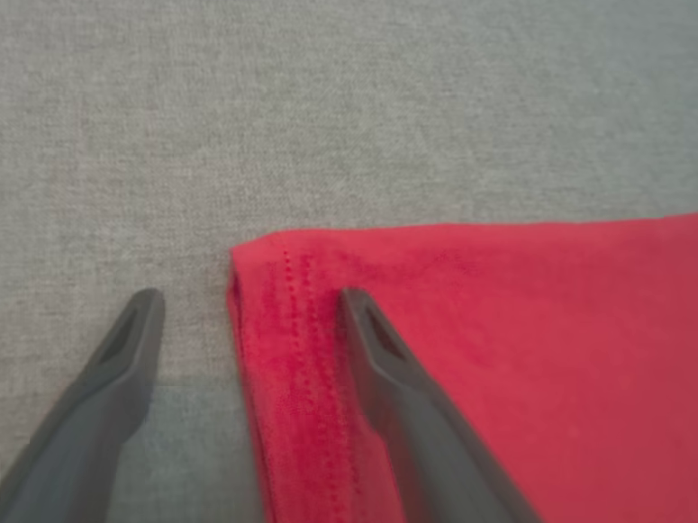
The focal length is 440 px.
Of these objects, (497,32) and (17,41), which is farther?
(497,32)

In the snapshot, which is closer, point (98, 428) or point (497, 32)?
point (98, 428)

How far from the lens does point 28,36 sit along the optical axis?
0.349 ft

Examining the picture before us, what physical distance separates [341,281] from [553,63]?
126 mm

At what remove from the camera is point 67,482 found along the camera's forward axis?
54 millimetres

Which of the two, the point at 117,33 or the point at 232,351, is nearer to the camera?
the point at 232,351

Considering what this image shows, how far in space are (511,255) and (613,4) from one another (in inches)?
6.10

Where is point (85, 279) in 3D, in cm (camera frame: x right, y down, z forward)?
(-5.8, 0.4, 8.9)

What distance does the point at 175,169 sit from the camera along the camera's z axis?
10.7cm

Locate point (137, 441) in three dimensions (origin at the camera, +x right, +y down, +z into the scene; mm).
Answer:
(-42, 37, 82)

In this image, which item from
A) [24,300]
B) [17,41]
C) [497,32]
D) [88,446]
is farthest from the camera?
[497,32]

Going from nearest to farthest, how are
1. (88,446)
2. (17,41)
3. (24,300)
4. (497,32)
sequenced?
1. (88,446)
2. (24,300)
3. (17,41)
4. (497,32)

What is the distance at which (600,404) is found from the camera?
0.121 m

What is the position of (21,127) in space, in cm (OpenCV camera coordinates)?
(-8.1, -3.4, 9.6)

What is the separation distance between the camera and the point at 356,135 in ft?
0.429

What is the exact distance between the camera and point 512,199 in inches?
5.54

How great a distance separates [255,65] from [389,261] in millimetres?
71

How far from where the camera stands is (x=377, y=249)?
0.116 meters

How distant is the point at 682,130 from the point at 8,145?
0.737 ft

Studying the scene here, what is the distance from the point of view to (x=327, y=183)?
12.1cm

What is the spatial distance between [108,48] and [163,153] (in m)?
0.039

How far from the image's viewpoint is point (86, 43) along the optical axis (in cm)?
11.2
